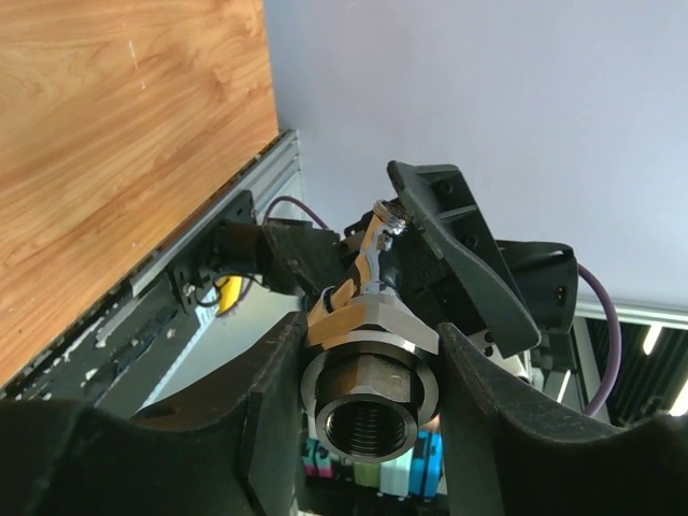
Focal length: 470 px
Estimate depth: the point at (243, 202). Answer in a sentence.
Answer: From the lens, the point at (243, 202) is about 65cm away.
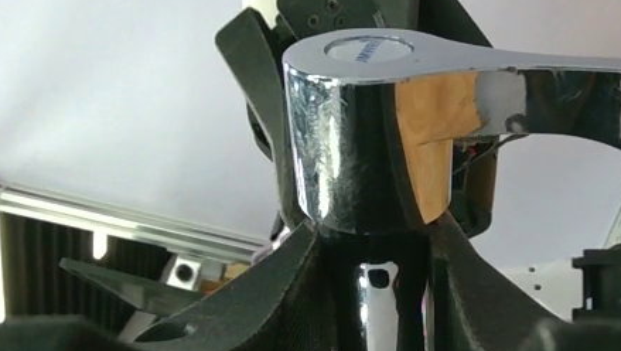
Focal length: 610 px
Estimate depth: the point at (371, 184). Answer in a sentence.
Answer: From the lens, the point at (371, 184) is about 10cm away.
